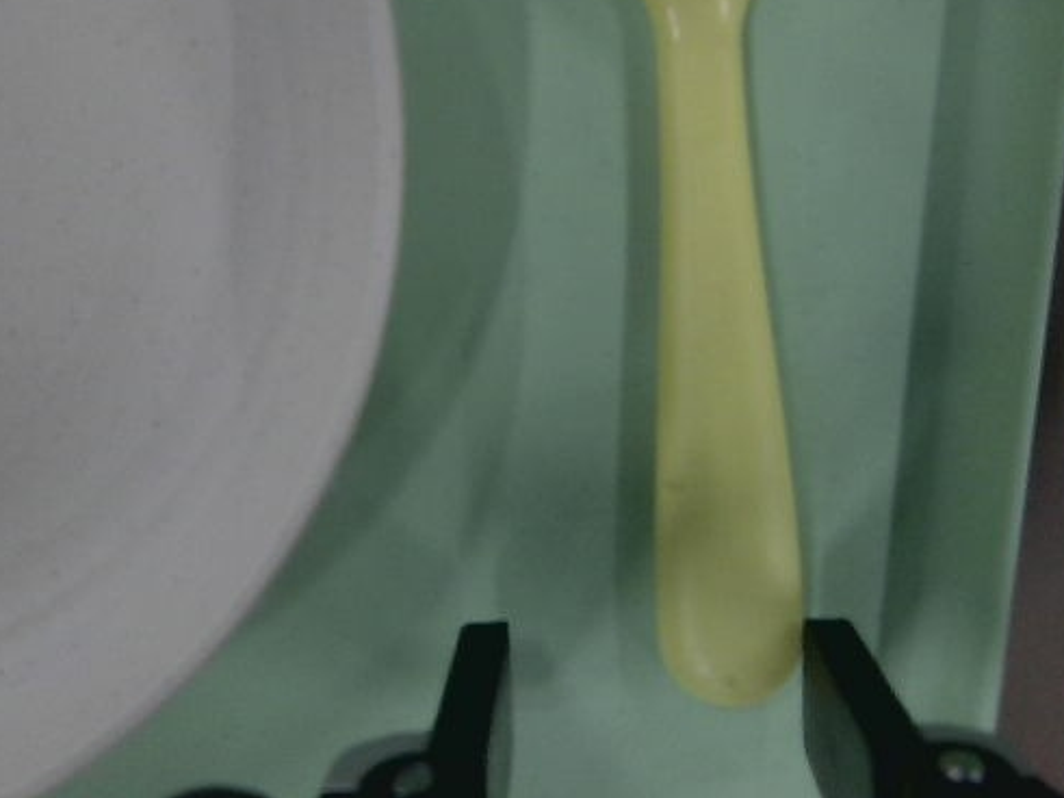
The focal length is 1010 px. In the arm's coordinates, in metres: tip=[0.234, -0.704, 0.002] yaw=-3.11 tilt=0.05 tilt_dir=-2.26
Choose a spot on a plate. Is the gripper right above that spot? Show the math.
Plate: at (146, 146)
Going straight down, the gripper lands at: (652, 666)
Offset right in the picture ≈ -0.074 m
Offset up in the picture ≈ 0.084 m
Picture right, in the arm's axes = (cos(yaw), sin(yaw)) = (cos(-3.11), sin(-3.11)) = (-1.000, -0.032)
Picture up, in the arm's axes = (-sin(yaw), cos(yaw)) = (0.032, -1.000)
Move = offset right · picture right + offset up · picture up = -0.074 · (-1.000, -0.032) + 0.084 · (0.032, -1.000) = (0.077, -0.082) m
Goal = tip + move = (0.234, -0.704) + (0.077, -0.082) = (0.311, -0.786) m
Length of the move = √(0.077² + (-0.082)²) = 0.112 m
Lined up (within 0.02 m)? 0.112 ≥ 0.02, so no
